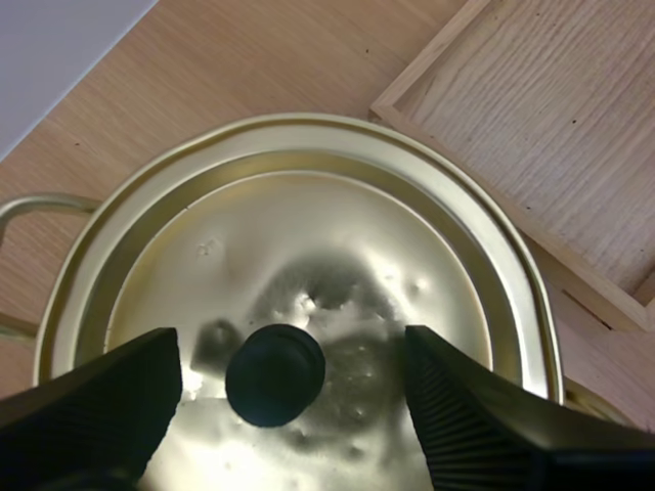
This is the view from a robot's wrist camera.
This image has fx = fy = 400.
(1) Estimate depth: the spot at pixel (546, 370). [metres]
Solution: Roughly 0.122 m.
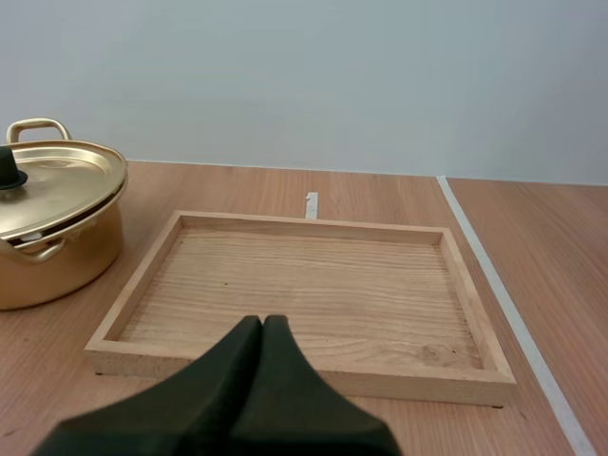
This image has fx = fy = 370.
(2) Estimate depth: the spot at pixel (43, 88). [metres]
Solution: Roughly 0.435 m.
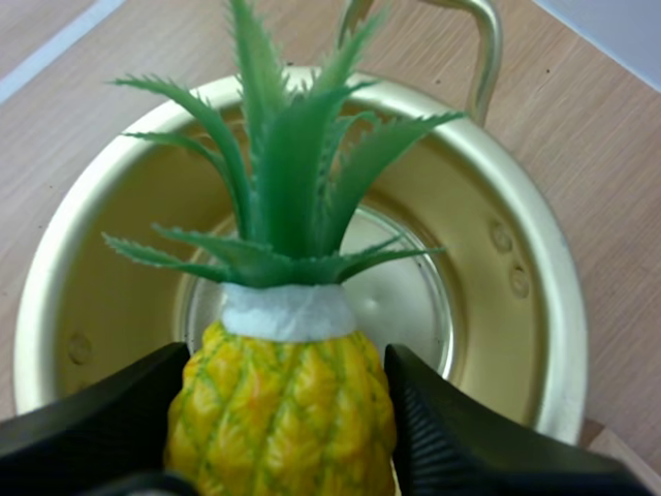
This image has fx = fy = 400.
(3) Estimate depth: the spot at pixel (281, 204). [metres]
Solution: Roughly 0.088 m.
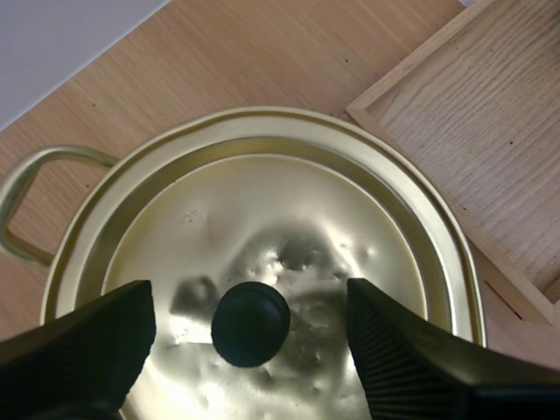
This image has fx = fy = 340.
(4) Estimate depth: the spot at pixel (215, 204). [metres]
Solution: Roughly 0.141 m.
